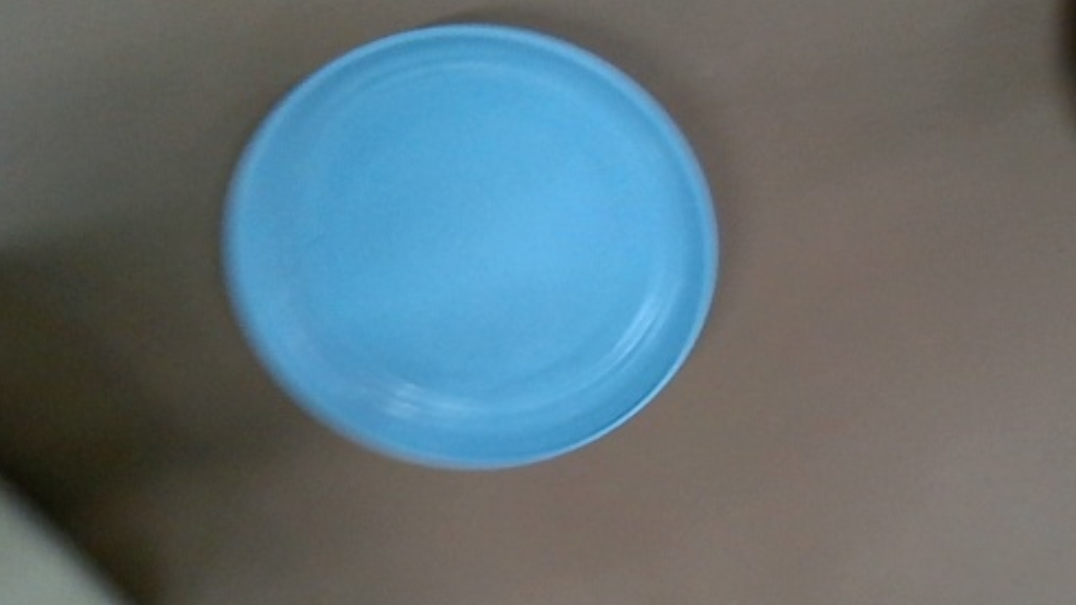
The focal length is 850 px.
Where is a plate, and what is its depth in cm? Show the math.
Location: (472, 235)
Endpoints: (226, 246), (715, 246)
Size in the image = 715 - 226 = 489 px
Real size: about 20.1 cm
Distance from the camera = focal length * real size / size in the image = 850 * 20.1 / 489 = 34.9 cm
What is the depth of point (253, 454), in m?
0.408
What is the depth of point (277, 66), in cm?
32.5
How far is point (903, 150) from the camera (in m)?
0.394
